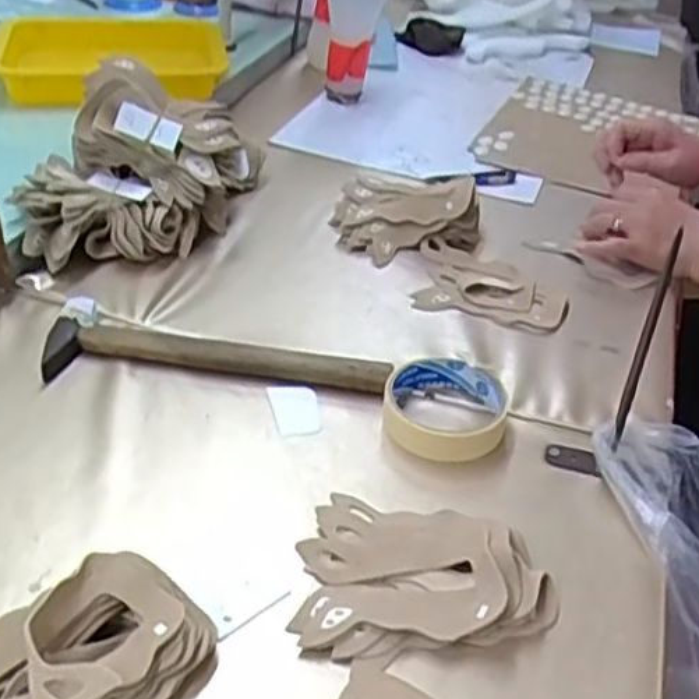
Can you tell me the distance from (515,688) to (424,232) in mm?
451

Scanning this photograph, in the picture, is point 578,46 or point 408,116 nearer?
point 408,116

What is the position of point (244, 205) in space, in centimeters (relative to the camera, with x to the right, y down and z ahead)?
(-10.0, -13.7, 84.5)

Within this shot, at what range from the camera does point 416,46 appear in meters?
1.238

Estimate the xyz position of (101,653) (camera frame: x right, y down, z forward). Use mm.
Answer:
(-123, 151, 440)

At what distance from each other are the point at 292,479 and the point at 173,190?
0.308 meters

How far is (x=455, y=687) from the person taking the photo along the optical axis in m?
0.452

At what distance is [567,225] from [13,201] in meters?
0.508

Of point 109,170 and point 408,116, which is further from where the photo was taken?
point 408,116

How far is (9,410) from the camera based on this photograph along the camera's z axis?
60.2cm

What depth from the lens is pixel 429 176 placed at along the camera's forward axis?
0.937m

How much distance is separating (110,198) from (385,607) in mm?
435

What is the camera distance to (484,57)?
4.112 feet

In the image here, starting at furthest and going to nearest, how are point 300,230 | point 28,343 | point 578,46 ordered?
point 578,46
point 300,230
point 28,343

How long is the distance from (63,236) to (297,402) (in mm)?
253

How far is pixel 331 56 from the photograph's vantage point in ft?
3.435

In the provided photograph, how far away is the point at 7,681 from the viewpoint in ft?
1.357

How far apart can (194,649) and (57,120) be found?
2.019ft

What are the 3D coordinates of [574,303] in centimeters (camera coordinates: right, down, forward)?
(19.2, -3.9, 75.5)

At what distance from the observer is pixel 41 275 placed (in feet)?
2.365

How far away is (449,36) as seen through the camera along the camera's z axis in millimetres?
1249

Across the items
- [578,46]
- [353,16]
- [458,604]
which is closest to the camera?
[458,604]

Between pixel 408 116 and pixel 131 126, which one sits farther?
pixel 408 116
